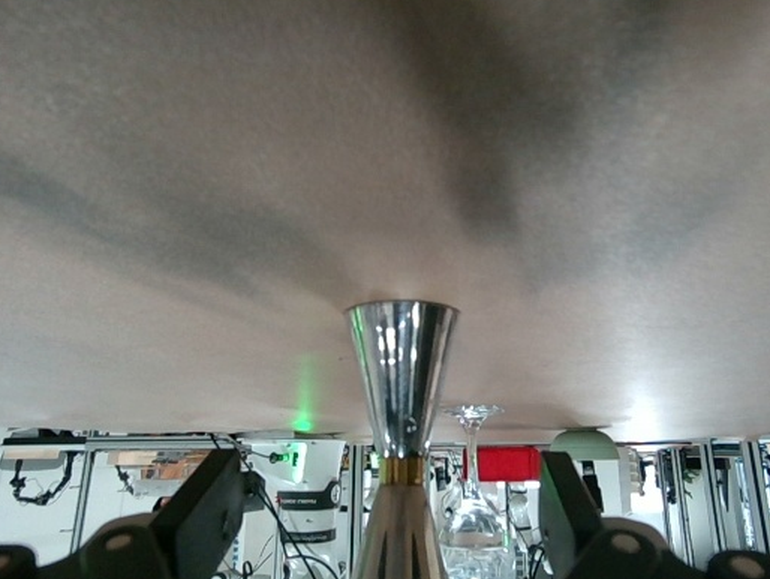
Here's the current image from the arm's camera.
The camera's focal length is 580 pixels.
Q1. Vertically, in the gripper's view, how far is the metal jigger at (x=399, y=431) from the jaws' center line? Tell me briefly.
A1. Should be 8 mm up.

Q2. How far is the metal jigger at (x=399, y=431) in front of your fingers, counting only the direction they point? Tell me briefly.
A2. Roughly 26 mm ahead of the tips.

